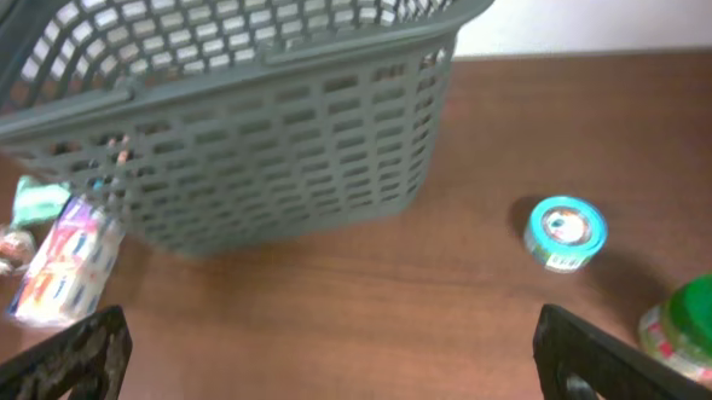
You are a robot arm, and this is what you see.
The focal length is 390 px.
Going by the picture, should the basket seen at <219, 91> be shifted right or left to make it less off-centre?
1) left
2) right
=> 2
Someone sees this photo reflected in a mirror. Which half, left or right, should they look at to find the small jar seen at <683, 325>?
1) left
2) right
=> 1
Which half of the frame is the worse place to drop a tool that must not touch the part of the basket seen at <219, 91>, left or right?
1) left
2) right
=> 1
